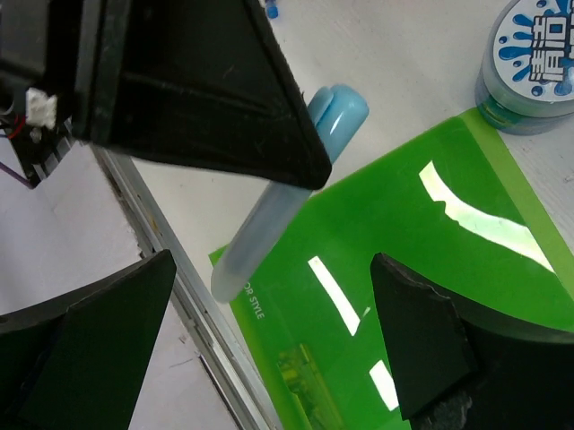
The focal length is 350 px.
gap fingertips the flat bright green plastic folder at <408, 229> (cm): 14.8
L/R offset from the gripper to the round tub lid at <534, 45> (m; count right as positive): 0.126
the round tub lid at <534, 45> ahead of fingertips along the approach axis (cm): 9.3
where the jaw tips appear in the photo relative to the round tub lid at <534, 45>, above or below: below
